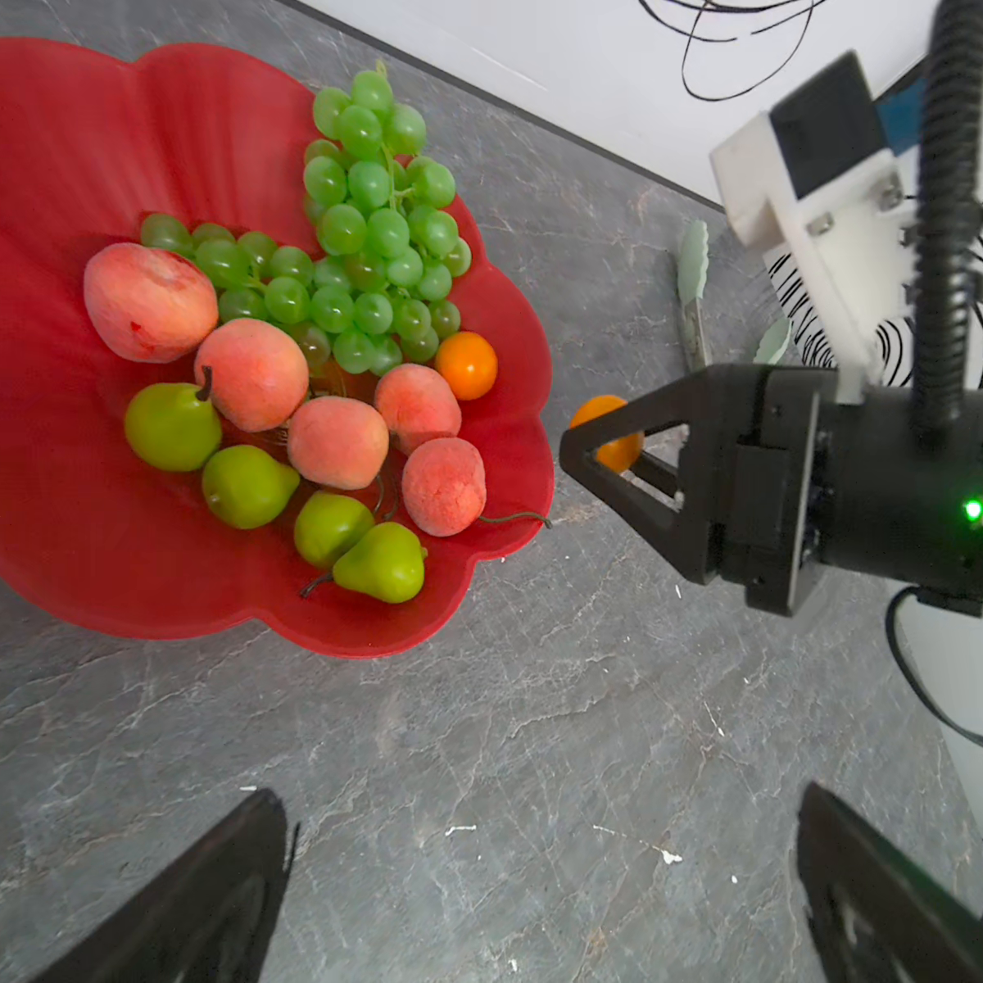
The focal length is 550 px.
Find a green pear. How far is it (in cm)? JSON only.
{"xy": [378, 568], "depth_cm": 21.4}
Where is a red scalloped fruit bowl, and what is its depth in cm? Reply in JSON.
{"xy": [61, 141], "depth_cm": 20.4}
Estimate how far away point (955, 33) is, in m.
0.10
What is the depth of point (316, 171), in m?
0.24
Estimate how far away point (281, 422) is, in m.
0.23
